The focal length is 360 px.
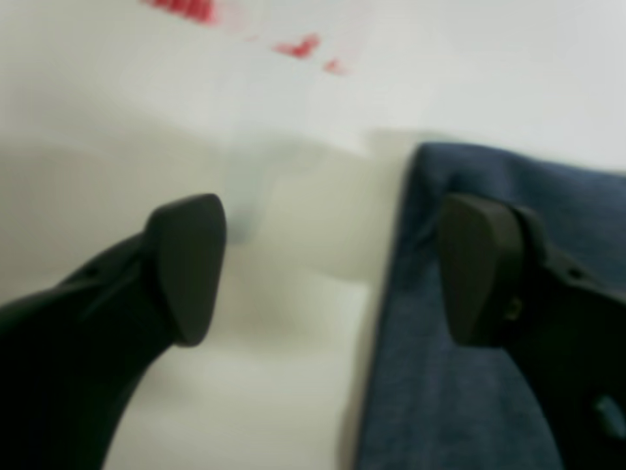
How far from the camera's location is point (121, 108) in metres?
0.13

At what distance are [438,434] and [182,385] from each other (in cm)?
9.3

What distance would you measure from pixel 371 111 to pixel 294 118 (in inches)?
1.09

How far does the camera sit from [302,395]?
0.13 metres

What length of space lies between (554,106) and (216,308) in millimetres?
144

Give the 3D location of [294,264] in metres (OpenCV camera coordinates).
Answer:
(-0.006, 0.011, 0.128)

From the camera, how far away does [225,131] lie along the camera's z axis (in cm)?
12.9

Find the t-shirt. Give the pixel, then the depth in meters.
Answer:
[601,221], 0.121 meters

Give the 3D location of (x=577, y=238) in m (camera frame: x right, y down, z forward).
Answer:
(0.097, 0.001, 0.122)

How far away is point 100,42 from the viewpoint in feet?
0.43

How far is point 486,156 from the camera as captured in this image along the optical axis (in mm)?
121

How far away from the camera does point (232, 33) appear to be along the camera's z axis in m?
0.13

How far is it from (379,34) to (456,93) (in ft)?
0.11

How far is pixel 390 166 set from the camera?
0.417 ft

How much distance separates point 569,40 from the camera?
0.12 m
